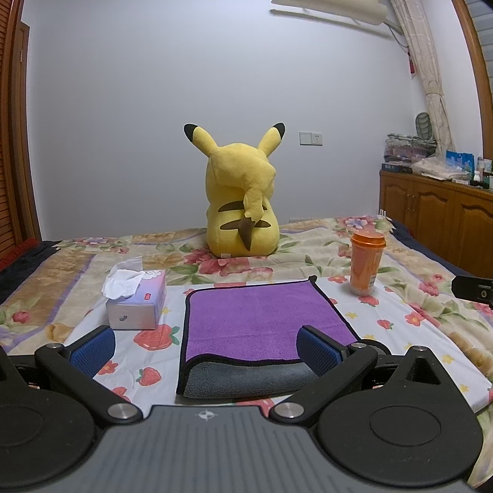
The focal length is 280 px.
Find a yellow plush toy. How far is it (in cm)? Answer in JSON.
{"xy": [239, 175], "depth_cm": 77.4}
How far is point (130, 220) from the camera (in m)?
1.838
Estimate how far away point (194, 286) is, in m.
0.650
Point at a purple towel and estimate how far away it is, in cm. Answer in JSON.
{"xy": [244, 325], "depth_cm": 48.5}
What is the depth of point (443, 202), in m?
1.153
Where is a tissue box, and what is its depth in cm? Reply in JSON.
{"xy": [138, 312], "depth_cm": 47.7}
